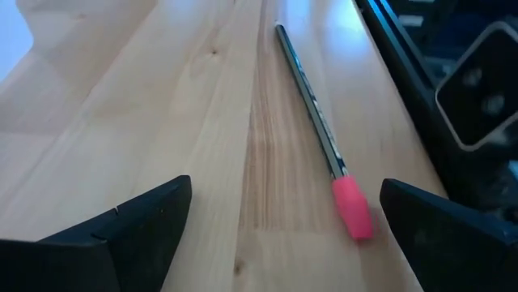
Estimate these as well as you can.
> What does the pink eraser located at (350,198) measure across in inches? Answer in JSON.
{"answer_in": 0.5}
